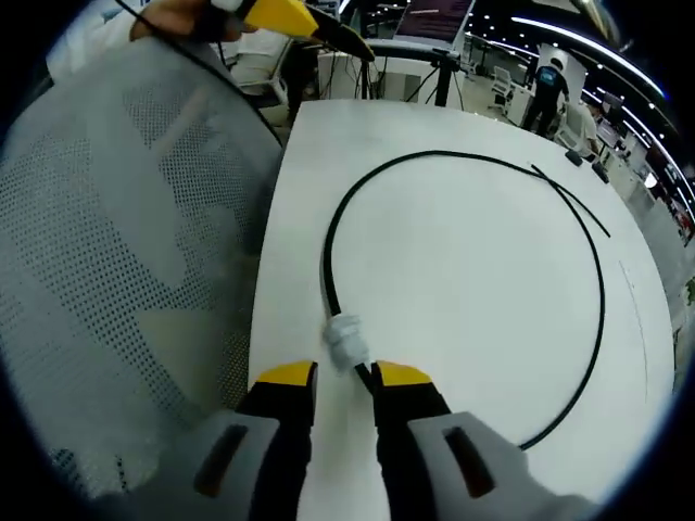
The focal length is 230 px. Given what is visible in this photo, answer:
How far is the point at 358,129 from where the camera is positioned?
31.4cm

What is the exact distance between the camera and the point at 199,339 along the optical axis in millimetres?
140

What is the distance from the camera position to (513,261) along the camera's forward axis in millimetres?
180

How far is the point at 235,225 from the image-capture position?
0.200m

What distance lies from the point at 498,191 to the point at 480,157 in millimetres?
84

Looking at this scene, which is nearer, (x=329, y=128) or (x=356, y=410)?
(x=356, y=410)

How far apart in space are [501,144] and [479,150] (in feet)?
0.319

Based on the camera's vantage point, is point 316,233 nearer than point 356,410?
No

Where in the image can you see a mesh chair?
(130, 217)

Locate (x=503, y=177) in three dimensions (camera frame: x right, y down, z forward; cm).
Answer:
(22.7, -12.5, 26.1)

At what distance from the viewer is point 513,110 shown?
259.7cm

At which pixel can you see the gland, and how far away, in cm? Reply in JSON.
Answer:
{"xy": [346, 340], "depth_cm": 13.5}

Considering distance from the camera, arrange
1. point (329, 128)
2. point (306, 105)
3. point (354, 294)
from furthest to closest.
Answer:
point (306, 105) > point (329, 128) > point (354, 294)

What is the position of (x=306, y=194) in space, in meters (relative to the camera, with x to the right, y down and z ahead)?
(-0.041, -0.069, 0.223)

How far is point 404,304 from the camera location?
0.520 ft

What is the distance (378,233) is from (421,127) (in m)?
0.272

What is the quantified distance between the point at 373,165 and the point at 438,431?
0.860ft

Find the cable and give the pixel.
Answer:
(327,251)

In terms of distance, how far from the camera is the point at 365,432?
0.362ft

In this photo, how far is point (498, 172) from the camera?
269 mm
